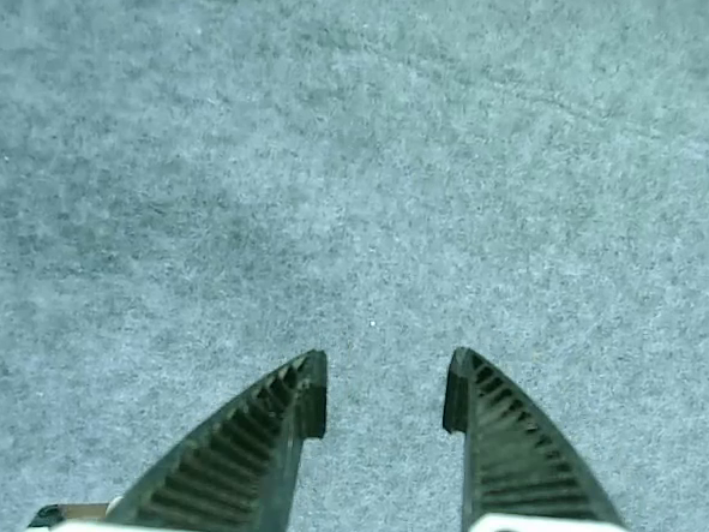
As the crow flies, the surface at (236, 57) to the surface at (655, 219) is 9.4 inches.
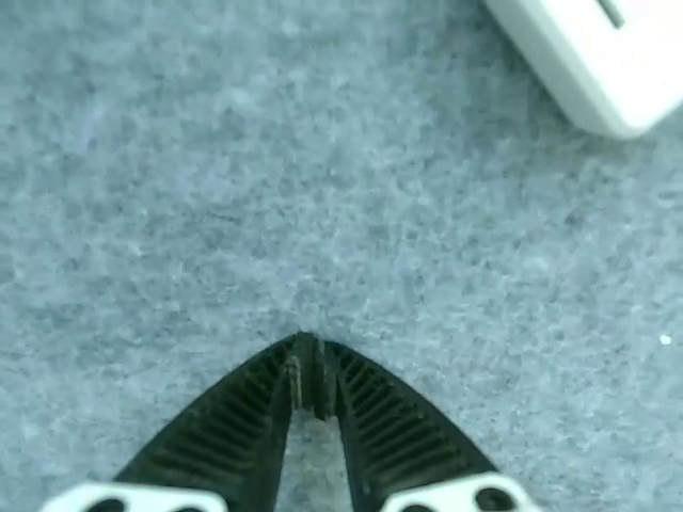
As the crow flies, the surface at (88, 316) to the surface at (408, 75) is 3.7 inches.
